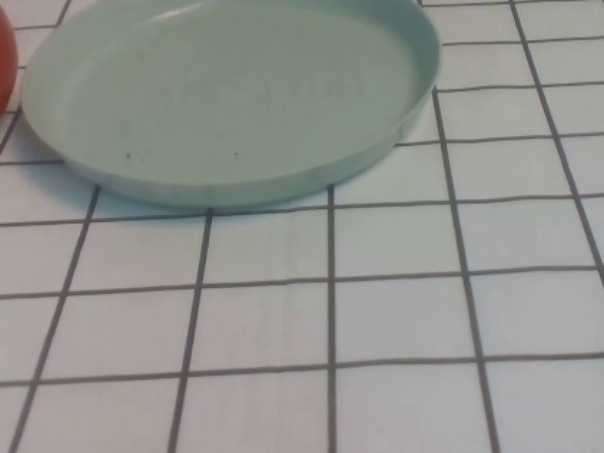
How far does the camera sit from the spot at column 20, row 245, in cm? Estimated at 35.7 cm.
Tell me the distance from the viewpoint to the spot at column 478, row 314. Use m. Its depth is about 0.310 m.
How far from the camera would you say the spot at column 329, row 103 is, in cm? The spot at column 329, row 103 sits about 41.1 cm away.
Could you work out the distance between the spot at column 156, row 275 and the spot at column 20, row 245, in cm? The distance is about 6.0 cm.
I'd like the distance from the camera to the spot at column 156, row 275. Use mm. Looks like 338 mm.
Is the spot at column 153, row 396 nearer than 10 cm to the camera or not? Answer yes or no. no
